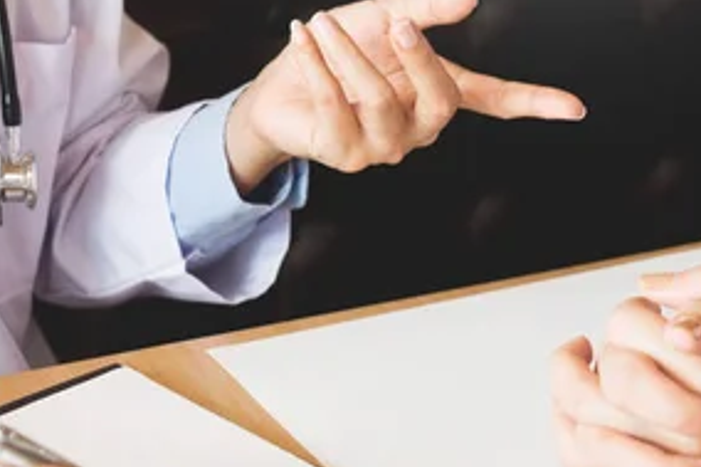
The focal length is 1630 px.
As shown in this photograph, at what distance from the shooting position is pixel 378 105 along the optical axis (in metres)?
0.86

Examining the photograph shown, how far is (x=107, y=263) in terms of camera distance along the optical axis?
3.62ft

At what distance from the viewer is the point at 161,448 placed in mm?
741

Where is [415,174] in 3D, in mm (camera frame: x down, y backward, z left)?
(-52, -1428, -57)

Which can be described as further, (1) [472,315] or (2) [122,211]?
(2) [122,211]

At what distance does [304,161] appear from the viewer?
104 cm

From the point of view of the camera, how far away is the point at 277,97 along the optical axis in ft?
3.17

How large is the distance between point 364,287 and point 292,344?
23.2 inches

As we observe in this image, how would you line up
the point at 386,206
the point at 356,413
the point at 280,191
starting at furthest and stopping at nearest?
1. the point at 386,206
2. the point at 280,191
3. the point at 356,413

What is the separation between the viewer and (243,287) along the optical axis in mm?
1103

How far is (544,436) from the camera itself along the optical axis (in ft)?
2.59

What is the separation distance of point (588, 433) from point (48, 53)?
51cm

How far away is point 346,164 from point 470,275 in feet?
1.97

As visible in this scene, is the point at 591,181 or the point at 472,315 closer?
the point at 472,315

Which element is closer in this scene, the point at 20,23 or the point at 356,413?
the point at 356,413

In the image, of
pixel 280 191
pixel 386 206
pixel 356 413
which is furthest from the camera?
pixel 386 206

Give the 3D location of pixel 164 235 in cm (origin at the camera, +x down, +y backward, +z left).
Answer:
(0, -106, 12)

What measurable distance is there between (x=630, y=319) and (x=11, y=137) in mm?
444

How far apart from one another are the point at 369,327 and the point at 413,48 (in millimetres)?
155

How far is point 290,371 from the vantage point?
83 cm

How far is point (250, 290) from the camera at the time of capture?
3.60 ft

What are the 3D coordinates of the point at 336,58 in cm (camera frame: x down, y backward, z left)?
(-9, -86, 1)

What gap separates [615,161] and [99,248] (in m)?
0.59
